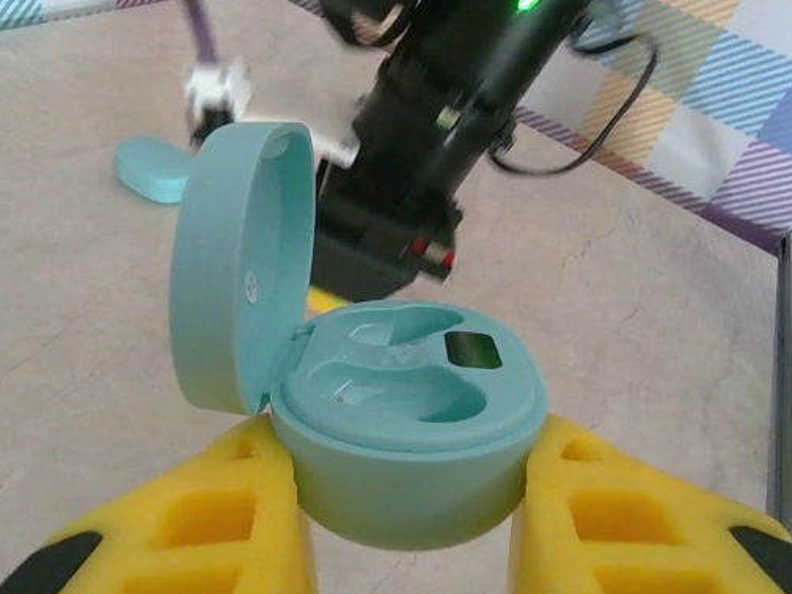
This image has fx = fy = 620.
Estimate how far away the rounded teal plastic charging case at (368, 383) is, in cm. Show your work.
Physical size ~ 5.4 cm
Opposite edges: (182, 201), (505, 516)
Apparent size = sqrt((505 - 182)**2 + (516 - 201)**2) = 451 px
Depth = focal length * physical size / apparent size = 620 * 5.4 / 451 = 7.4 cm
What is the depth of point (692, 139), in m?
0.705
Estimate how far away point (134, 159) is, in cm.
42.4
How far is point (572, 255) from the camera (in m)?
0.530
